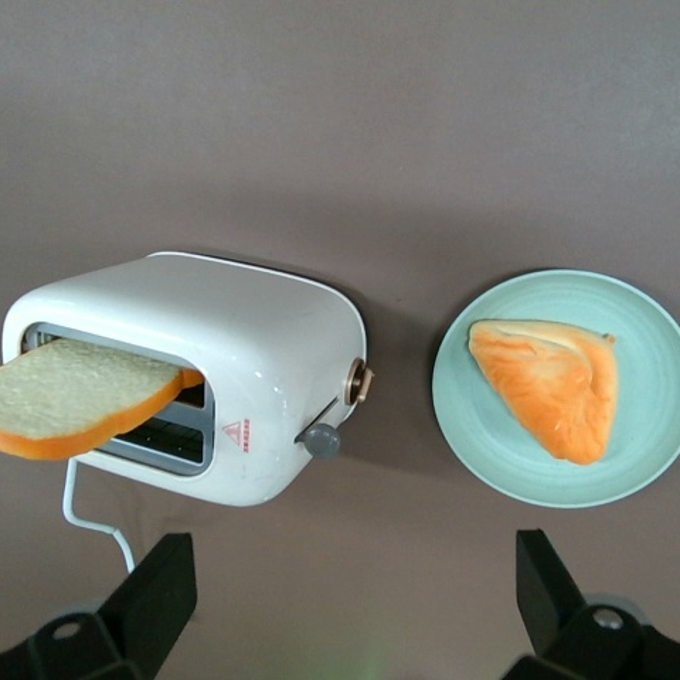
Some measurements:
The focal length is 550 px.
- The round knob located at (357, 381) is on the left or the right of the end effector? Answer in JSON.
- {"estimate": "left"}
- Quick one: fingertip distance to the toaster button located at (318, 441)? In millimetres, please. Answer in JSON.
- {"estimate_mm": 193}
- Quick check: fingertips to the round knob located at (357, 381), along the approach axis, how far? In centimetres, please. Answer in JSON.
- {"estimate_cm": 28.3}
